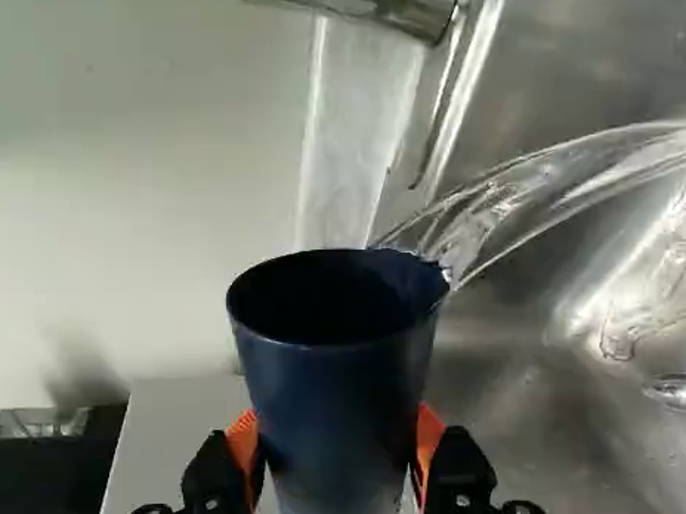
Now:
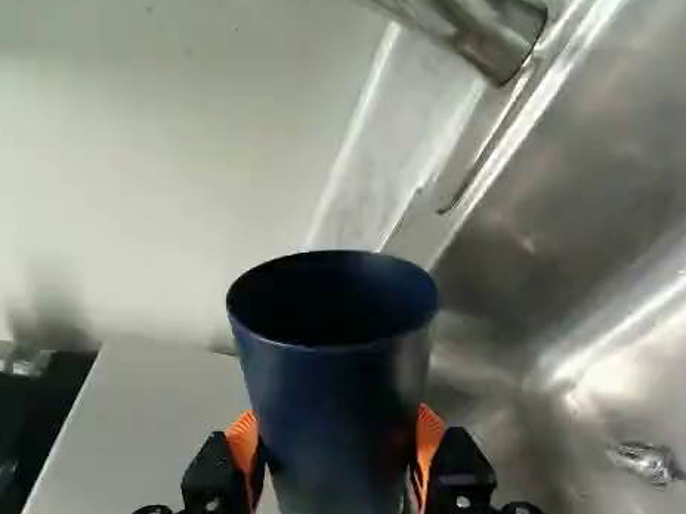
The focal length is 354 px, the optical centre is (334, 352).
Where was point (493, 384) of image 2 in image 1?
[509, 346]
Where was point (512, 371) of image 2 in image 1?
[528, 328]
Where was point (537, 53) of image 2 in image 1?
[463, 1]
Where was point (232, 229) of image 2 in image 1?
[222, 255]
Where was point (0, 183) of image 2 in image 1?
[5, 266]
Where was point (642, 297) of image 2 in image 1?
[645, 220]
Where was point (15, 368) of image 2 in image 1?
[62, 430]
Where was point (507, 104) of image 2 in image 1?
[448, 60]
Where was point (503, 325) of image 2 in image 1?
[506, 284]
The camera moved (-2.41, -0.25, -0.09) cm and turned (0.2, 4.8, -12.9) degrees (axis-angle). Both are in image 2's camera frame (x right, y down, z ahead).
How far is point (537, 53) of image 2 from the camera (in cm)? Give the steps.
In image 1: (463, 1)
Lens distortion: too large to triangulate
Depth ≈ 24.2 cm
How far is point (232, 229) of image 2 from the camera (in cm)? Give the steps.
In image 1: (222, 255)
Lens distortion: small
Without the rotation = (222, 255) rotated by (-0.2, -4.8, 12.9) degrees = (214, 227)
Shift in x = 214 − 232 = -18 px
Pixels from centre = 214 − 334 = -120 px
Depth = (focal length × move right − pixels from centre × move ahead) / shift = (354 × (-2.41) − (-120) × (-0.09)) / (-18) = (-853.14 − 10.8) / (-18) = -863.94 / (-18) = 48.0 cm
